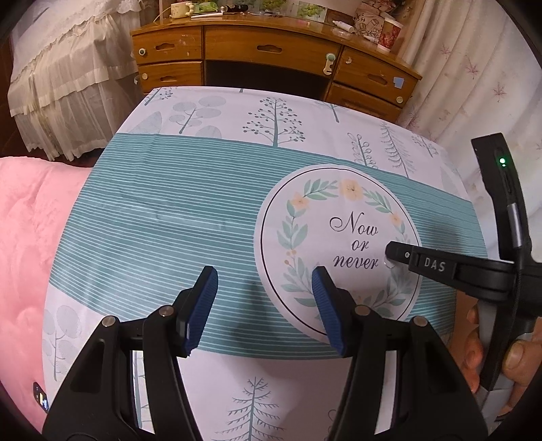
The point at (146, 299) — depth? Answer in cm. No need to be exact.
The camera is 15 centimeters from the point at (146, 299).
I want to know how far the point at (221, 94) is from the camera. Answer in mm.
Around 304 millimeters.
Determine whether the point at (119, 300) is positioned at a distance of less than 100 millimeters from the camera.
no
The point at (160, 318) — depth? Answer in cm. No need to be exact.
Around 7 centimeters.
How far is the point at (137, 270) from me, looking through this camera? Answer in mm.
Somewhere near 158 millimeters.
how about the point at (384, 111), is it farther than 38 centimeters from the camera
yes
